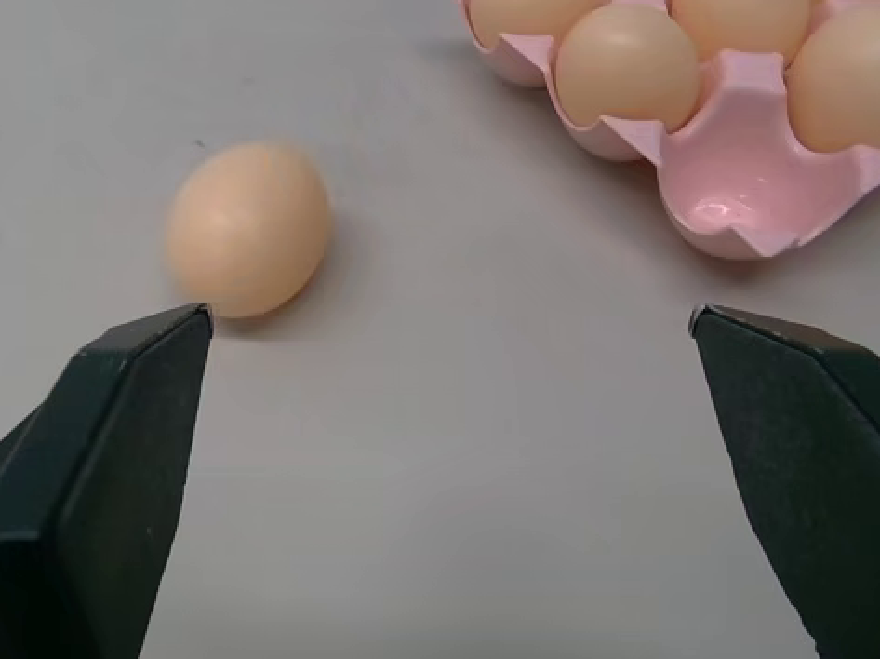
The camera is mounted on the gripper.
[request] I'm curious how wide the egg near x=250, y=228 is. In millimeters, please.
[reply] It measures about 40 millimeters.
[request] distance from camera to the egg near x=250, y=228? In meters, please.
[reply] Roughly 0.171 meters from the viewpoint.
